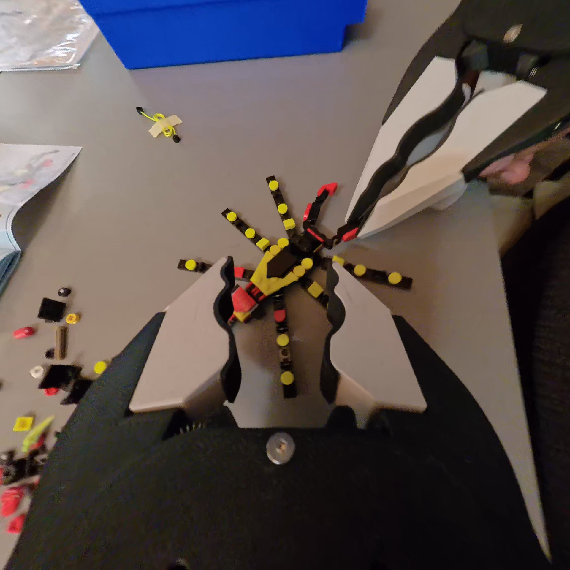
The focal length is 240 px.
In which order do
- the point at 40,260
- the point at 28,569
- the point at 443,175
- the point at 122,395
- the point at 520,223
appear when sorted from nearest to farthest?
1. the point at 28,569
2. the point at 122,395
3. the point at 443,175
4. the point at 40,260
5. the point at 520,223

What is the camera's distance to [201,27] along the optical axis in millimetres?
257

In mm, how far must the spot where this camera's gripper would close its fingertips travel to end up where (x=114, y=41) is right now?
343

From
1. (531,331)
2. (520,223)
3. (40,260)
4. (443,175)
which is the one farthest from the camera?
(520,223)

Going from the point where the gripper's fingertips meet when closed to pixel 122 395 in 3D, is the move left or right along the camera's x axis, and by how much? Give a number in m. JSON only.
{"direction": "left", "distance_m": 0.043}

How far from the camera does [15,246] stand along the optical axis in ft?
0.687

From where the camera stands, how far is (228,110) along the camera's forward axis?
0.259 meters

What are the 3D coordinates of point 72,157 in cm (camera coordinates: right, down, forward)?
(-22.2, -13.3, 25.0)

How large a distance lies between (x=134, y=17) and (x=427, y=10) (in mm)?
338

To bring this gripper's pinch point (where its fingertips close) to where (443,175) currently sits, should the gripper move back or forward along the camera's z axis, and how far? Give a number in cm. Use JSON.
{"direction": "back", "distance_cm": 2.4}

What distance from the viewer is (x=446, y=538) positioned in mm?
39

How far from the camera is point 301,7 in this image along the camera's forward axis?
0.241 meters

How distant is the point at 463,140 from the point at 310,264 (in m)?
0.106

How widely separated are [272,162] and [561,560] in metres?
0.317

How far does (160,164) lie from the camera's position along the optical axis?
23.8 centimetres

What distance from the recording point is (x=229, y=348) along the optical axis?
7.7cm

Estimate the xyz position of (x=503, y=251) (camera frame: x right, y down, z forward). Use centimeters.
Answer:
(19.5, -3.0, 21.4)

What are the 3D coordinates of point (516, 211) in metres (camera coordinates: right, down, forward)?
(0.253, -0.080, 0.261)

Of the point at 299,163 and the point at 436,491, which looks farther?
the point at 299,163

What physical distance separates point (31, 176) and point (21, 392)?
0.204 metres

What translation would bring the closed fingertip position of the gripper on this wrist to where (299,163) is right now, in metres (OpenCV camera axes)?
(0.014, -0.100, 0.073)

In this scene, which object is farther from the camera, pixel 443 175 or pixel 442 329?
pixel 442 329

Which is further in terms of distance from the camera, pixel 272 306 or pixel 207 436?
pixel 272 306

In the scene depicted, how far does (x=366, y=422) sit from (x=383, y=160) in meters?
0.151

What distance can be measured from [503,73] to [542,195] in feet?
0.538

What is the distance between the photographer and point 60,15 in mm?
357

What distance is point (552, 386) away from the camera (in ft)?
0.451
